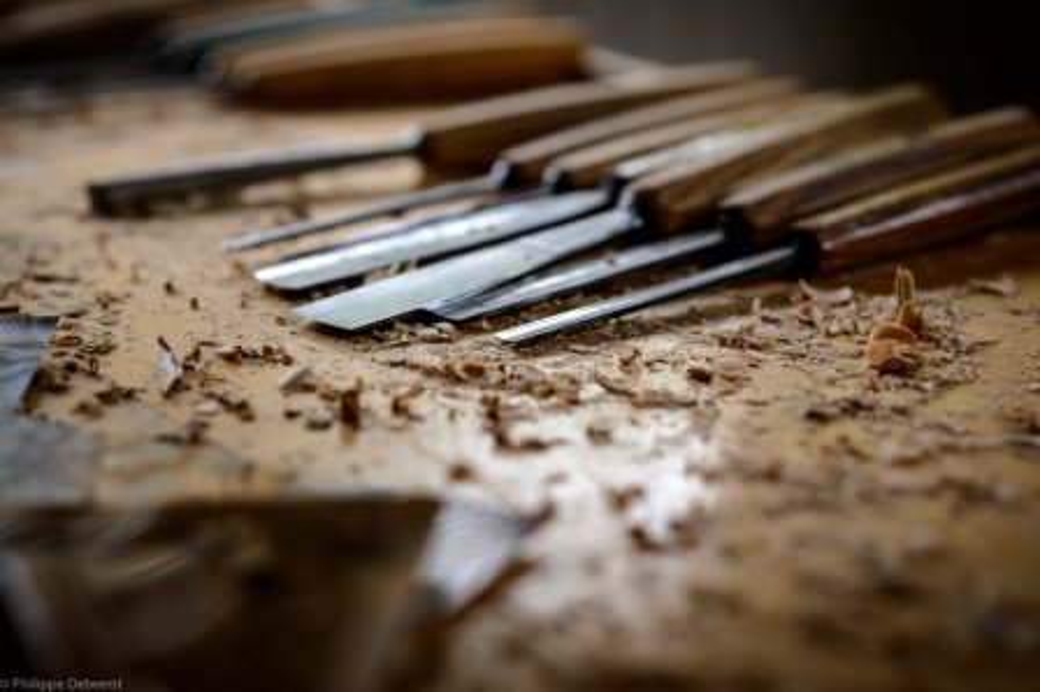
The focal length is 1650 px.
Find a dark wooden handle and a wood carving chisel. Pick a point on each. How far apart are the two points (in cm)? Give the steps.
Dark wooden handle: pixel (409, 63), depth: about 63.8 cm
Wood carving chisel: pixel (428, 138), depth: about 54.0 cm
Difference in the image plane: about 4.3 cm
Depth difference = 63.8 - 54.0 = 9.8 cm
Straight-line distance = sqrt(difference in the image plane^2 + depth difference^2) = sqrt(4.3^2 + 9.8^2) = 10.7 cm
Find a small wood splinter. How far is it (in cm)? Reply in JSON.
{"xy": [899, 333], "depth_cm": 41.8}
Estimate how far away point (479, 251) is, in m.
0.461
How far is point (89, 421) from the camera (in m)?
0.387
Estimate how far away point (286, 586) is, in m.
0.339
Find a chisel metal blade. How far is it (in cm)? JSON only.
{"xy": [432, 238], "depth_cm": 47.2}
